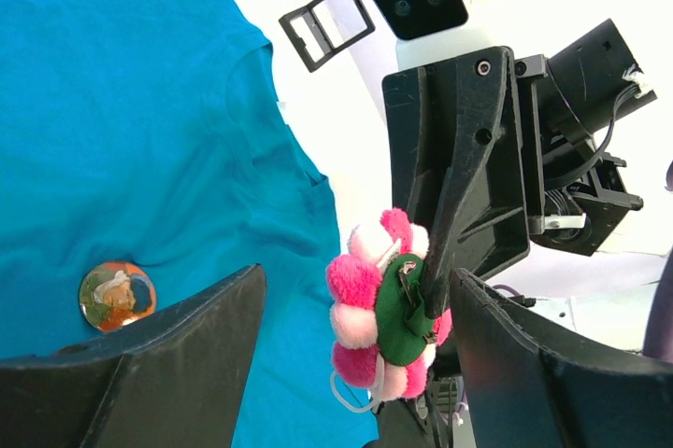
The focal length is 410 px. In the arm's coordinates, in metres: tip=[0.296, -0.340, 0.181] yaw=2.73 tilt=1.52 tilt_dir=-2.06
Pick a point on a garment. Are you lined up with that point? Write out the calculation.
Garment: pixel (145, 168)
Spot straight below the gripper: (355, 274)
Gap right in the image ≈ -0.025 m
Gap up in the image ≈ 0.113 m
Image right, in the arm's axes = (cos(yaw), sin(yaw)) = (cos(2.73), sin(2.73)) = (-0.916, 0.400)
Image up, in the arm's axes = (-sin(yaw), cos(yaw)) = (-0.400, -0.916)
Move = gap right × image right + gap up × image up = -0.025 × (-0.916, 0.400) + 0.113 × (-0.400, -0.916) = (-0.022, -0.114) m
Goal = tip + move = (0.296, -0.340) + (-0.022, -0.114) = (0.274, -0.454) m
Length of the move = √((-0.022)² + (-0.114)²) = 0.116 m
Lined up (within 0.02 m)? 0.116 ≥ 0.02, so no
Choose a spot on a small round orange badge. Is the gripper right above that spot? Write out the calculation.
Small round orange badge: pixel (117, 289)
Spot straight below the gripper: (355, 274)
Gap right in the image ≈ -0.014 m
Gap up in the image ≈ 0.030 m (measured in the arm's xy plane; from this camera angle, the point appears below the landing spot)
Image right, in the arm's axes = (cos(yaw), sin(yaw)) = (cos(2.73), sin(2.73)) = (-0.916, 0.400)
Image up, in the arm's axes = (-sin(yaw), cos(yaw)) = (-0.400, -0.916)
Move = gap right × image right + gap up × image up = -0.014 × (-0.916, 0.400) + 0.030 × (-0.400, -0.916) = (0.001, -0.033) m
Goal = tip + move = (0.296, -0.340) + (0.001, -0.033) = (0.297, -0.373) m
Length of the move = √(0.001² + (-0.033)²) = 0.033 m
Lined up (within 0.02 m)? 0.033 ≥ 0.02, so no
